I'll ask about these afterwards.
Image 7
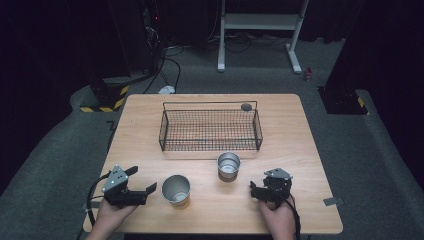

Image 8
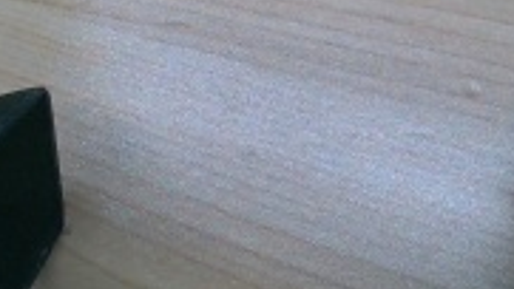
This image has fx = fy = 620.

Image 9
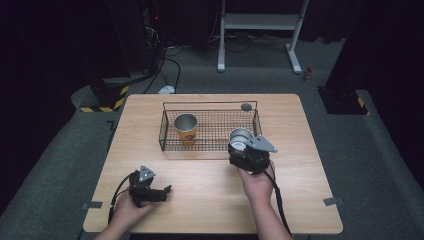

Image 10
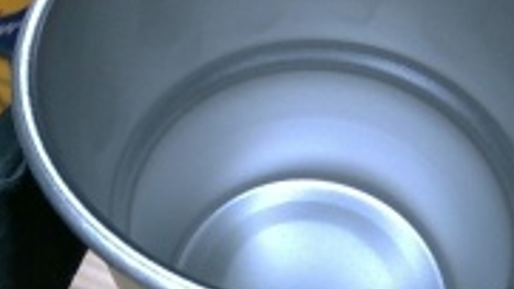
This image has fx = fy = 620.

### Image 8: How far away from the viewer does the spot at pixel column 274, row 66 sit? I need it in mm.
About 113 millimetres from the camera.

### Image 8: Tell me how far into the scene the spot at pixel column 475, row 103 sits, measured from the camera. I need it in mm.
Estimated at 109 millimetres.

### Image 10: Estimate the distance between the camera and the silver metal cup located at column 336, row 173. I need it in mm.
124 millimetres from the camera.

